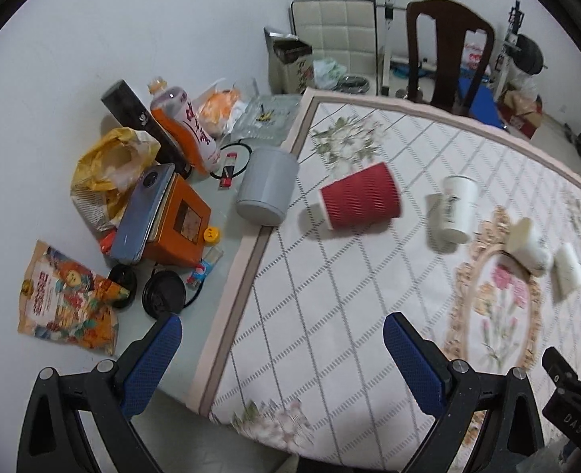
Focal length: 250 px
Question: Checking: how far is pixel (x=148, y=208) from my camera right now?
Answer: 30 cm

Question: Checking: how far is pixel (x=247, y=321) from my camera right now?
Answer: 34 cm

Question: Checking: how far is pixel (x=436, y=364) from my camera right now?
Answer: 7 cm

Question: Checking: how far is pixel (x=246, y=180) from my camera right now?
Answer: 35 cm

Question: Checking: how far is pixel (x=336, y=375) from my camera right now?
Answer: 29 cm

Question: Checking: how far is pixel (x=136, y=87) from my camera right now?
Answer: 35 cm

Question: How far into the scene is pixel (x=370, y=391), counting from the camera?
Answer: 27 cm

